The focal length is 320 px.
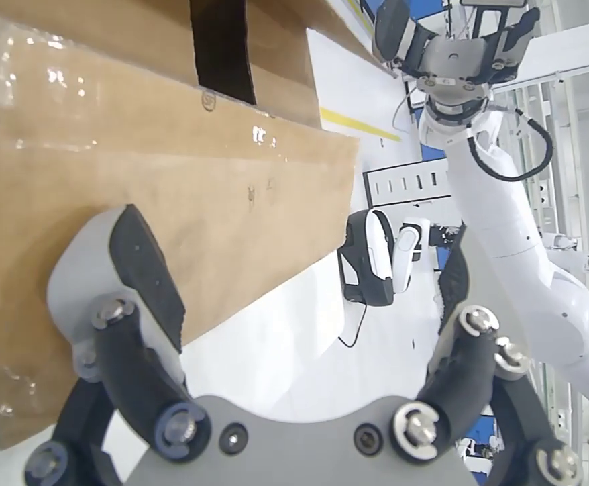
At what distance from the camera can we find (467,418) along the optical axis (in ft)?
0.218

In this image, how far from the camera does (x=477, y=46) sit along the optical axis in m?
0.273

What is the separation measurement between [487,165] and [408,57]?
166 mm

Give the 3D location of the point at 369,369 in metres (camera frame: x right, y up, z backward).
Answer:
(0.620, -1.044, -2.724)

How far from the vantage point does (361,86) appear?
3384 mm

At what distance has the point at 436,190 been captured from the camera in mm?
2821

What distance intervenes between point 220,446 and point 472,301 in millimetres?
71

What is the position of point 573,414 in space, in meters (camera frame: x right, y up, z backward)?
(4.500, -2.801, -5.005)

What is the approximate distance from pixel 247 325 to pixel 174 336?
0.382 m

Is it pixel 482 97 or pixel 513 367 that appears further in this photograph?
pixel 482 97

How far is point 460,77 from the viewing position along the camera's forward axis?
28.4 cm

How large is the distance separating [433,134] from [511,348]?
14.86 inches

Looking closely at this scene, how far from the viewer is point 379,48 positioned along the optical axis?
0.895ft

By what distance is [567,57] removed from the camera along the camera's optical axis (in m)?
4.020

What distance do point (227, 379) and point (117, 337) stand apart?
15.07 inches

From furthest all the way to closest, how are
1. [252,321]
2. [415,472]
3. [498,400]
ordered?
[252,321] → [498,400] → [415,472]

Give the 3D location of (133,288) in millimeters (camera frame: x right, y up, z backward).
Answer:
(-43, -12, -87)

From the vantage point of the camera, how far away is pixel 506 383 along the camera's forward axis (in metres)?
0.078

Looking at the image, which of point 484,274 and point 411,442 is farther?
point 484,274

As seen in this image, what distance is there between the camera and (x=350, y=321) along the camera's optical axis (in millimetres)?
2485

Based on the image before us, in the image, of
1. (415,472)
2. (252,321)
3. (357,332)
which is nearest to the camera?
(415,472)

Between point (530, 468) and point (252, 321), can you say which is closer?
point (530, 468)

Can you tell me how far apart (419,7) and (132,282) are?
4.886m
